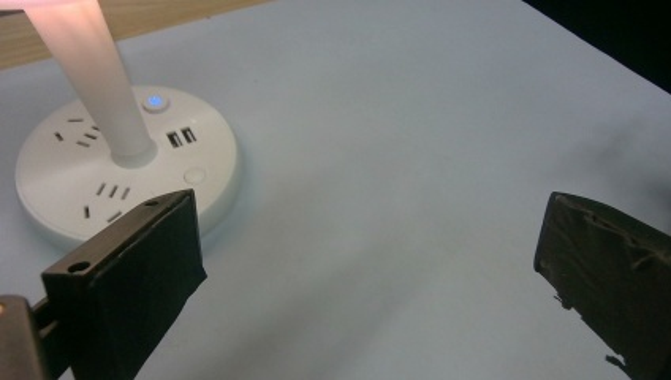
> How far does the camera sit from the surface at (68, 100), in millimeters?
247mm
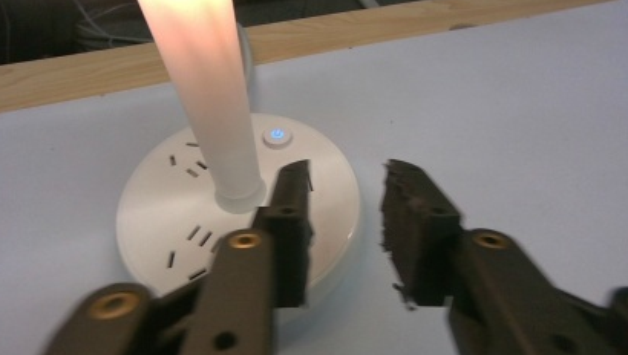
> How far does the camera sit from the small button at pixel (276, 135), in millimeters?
185mm
